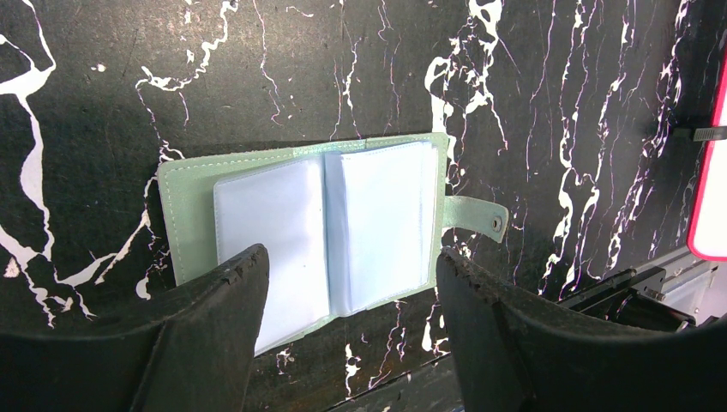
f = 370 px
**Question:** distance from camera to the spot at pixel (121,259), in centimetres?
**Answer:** ~15.7 centimetres.

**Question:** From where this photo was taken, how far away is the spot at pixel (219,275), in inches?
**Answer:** ~4.2 inches.

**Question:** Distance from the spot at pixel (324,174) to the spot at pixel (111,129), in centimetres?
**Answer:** ~9.3 centimetres.

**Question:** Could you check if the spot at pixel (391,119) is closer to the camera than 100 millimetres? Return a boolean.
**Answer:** False

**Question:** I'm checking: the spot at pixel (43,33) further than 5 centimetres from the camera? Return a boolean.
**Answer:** True

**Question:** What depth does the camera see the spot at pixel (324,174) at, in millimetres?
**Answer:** ~188 millimetres.

